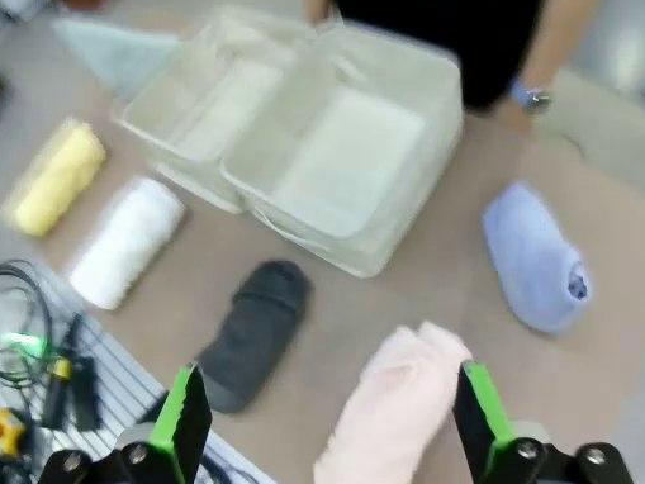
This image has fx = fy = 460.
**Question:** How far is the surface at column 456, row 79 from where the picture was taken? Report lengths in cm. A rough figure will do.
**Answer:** Depth: 53 cm.

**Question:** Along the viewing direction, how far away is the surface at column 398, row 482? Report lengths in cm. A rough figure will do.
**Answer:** Its depth is about 45 cm.

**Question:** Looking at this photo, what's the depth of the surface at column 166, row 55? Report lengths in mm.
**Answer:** I'd say 819 mm.

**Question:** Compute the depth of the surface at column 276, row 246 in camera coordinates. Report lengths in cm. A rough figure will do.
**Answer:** It's 66 cm away.

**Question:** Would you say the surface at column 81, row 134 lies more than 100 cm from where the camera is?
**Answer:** No.

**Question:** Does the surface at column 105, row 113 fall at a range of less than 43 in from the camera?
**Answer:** Yes.

